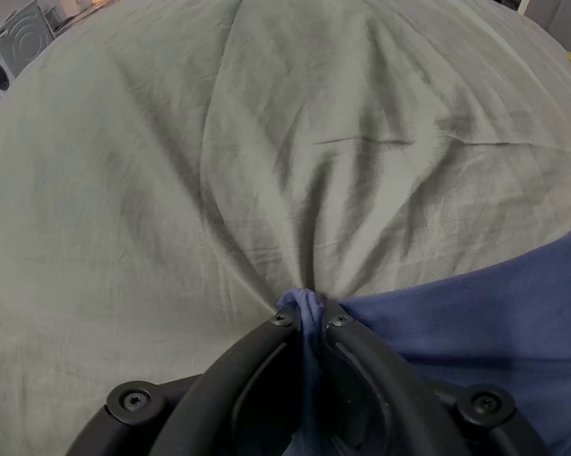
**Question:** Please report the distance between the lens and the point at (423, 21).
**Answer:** approx. 0.203 metres

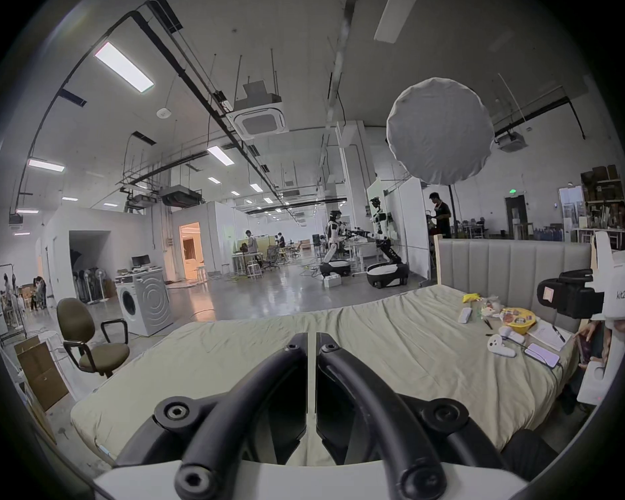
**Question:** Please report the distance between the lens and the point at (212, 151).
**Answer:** approx. 3.756 metres

